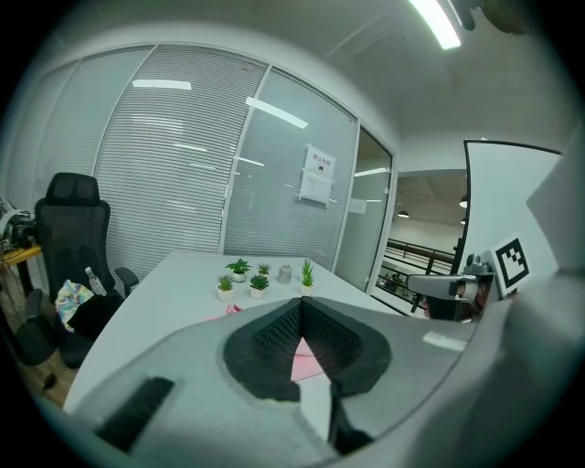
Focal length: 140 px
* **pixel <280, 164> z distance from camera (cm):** 100.4
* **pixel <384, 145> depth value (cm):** 161.0
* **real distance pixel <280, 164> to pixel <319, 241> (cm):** 78.0
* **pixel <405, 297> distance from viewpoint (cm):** 178.9
